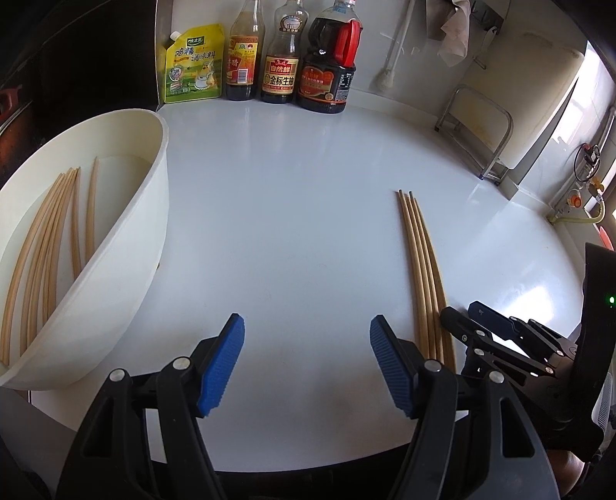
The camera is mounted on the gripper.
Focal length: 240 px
Query: Identify the one closer to the camera: the surface at 455,83 or the surface at 255,183.
Result: the surface at 255,183
Query: Quick one: the surface at 245,383 nearer the lens than the surface at 163,110? Reply YES or NO.
Result: YES
Query: How far away from the viewer does the surface at 352,147 sit, in mm?
Result: 319 mm
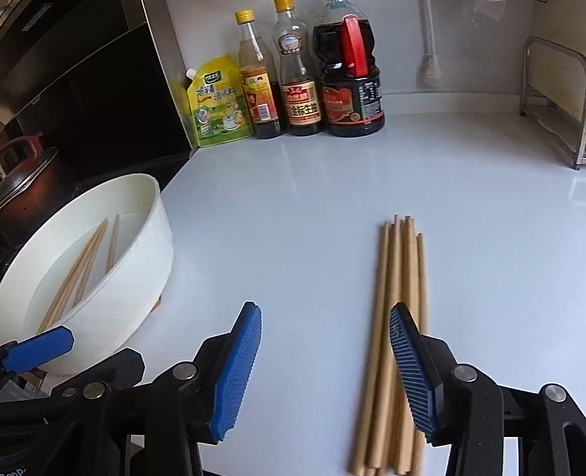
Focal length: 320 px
Query: Identify the one closer to the camera: the surface at 202,307 or the surface at 213,13.
Result: the surface at 202,307
Query: Quick one: the surface at 238,334 nearer the lens than the surface at 329,21? Reply YES or NO.
Result: YES
Query: How far away from the viewer does the surface at 540,109 sit, in mm?
Result: 421 mm
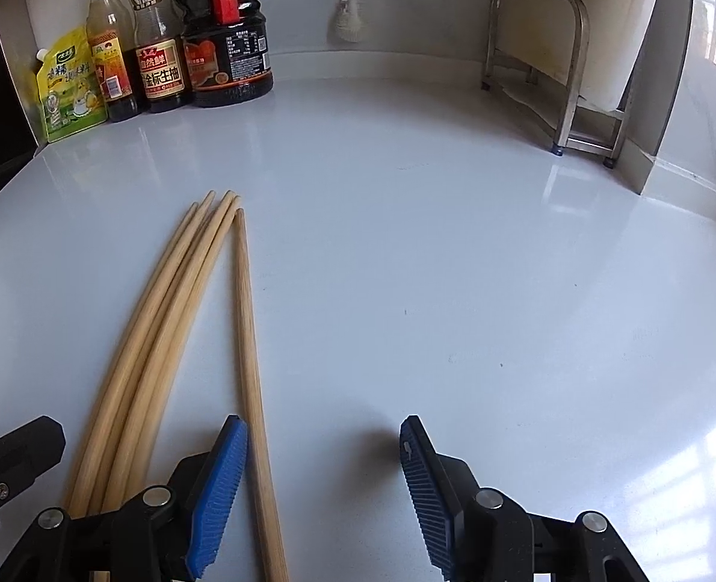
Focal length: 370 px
Query: Identify the one closer to the camera: the surface at 59,351 or the surface at 326,26.
Result: the surface at 59,351
Query: Quick one: the surface at 27,376 nearer the lens than the surface at 337,103? Reply YES or NO.
Result: YES
Query: How far away from the viewer does the surface at 515,145 sit, in mm?
Result: 306 mm
